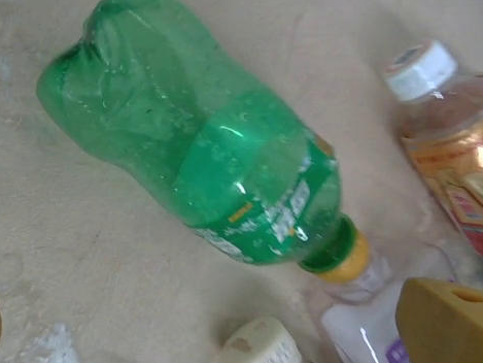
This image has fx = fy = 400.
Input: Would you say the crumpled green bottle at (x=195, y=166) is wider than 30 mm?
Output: Yes.
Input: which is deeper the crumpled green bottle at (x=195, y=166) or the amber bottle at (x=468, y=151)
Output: amber bottle
